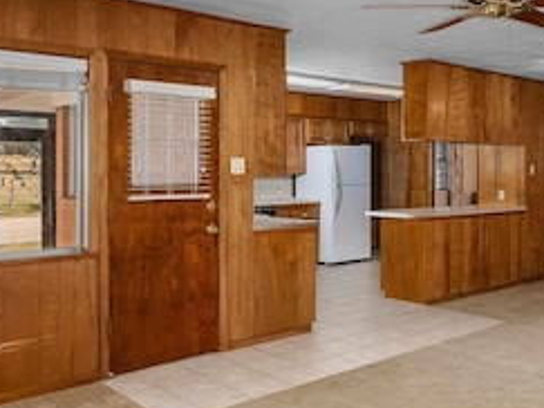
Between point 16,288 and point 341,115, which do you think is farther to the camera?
point 341,115

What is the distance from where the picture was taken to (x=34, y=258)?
4.14 m

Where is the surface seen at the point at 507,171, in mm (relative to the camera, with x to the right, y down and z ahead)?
(2902, -401, 7707)

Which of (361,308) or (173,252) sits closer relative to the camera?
(173,252)

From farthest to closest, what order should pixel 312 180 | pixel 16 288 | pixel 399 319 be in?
pixel 312 180, pixel 399 319, pixel 16 288

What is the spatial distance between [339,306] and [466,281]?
1.48m

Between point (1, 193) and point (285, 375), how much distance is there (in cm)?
210

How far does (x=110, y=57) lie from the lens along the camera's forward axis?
4.37m

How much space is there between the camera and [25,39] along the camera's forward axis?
4.02 metres

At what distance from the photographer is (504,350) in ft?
15.6

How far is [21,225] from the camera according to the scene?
423 cm

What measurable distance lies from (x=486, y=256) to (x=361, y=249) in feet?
8.38

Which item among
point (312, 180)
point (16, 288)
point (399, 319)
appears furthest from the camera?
point (312, 180)

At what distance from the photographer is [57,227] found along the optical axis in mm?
4447

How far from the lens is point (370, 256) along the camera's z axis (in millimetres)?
9672

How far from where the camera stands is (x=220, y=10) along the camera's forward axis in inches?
181

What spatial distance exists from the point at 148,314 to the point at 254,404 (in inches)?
45.4

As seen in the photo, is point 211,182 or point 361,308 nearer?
point 211,182

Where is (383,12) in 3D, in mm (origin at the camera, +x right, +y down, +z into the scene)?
(813, -1372, 4553)

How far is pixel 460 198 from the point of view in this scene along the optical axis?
7.71 m

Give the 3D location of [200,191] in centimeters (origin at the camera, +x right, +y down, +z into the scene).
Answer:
(-50, -10, 486)

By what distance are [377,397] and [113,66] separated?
2701 millimetres

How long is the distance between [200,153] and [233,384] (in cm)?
166
